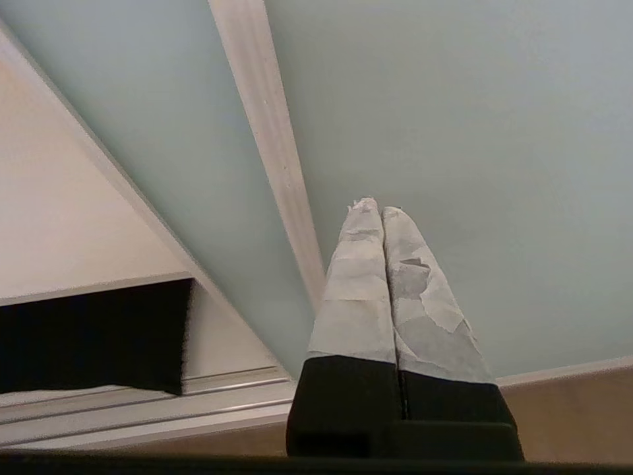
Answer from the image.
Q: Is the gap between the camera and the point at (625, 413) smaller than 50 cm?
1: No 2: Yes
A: 1: No
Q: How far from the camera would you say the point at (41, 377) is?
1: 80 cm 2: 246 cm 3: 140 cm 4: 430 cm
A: 1: 80 cm
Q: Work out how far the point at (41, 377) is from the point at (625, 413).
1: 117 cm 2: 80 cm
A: 1: 117 cm
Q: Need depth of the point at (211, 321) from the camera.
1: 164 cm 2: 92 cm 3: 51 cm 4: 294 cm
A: 2: 92 cm
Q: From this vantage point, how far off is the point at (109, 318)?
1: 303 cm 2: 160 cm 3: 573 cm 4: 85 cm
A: 4: 85 cm
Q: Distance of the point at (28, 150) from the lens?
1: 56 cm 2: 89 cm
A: 1: 56 cm
